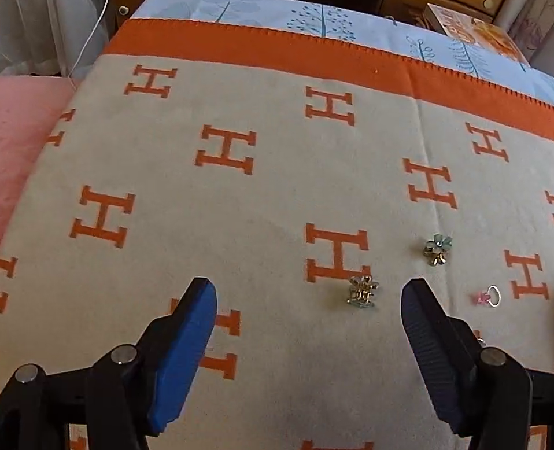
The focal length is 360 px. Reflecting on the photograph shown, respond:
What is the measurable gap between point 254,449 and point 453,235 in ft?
0.702

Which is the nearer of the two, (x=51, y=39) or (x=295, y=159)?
(x=295, y=159)

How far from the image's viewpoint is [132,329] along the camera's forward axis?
207 mm

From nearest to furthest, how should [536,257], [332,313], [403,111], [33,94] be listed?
[332,313] → [536,257] → [403,111] → [33,94]

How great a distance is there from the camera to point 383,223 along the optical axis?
260mm

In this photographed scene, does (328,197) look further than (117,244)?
Yes

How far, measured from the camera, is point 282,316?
22.2cm

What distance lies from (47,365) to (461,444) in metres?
0.279

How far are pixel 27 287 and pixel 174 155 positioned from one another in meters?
0.155

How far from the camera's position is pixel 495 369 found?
0.219 feet

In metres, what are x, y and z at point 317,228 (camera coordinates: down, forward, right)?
(0.003, 0.253, 0.029)

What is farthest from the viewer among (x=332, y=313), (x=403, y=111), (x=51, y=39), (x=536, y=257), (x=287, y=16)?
(x=51, y=39)

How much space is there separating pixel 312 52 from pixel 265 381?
317 millimetres

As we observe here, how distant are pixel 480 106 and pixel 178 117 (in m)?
0.327

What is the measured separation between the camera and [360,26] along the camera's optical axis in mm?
392

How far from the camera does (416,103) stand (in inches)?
12.94

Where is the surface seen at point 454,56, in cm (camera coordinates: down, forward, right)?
(-22.0, 39.0, 23.3)

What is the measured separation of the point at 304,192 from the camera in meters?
0.265

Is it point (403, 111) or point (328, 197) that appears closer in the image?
point (328, 197)

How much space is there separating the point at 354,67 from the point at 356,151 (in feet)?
0.390

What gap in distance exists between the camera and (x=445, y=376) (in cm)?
7.5

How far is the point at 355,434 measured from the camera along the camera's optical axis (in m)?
0.189

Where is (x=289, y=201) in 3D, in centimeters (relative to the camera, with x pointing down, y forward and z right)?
(-1.7, 26.1, 0.9)
